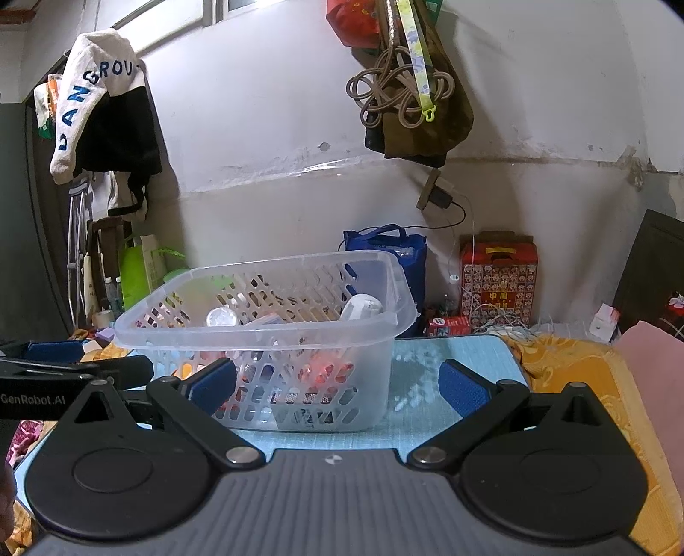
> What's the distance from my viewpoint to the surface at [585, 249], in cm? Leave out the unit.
82.8
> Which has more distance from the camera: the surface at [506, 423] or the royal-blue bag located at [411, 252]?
royal-blue bag located at [411, 252]
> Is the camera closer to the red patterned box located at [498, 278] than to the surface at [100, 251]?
yes
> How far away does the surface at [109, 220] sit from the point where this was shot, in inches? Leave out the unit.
45.7
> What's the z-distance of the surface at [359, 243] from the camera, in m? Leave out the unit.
0.929
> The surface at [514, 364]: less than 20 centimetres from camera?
no
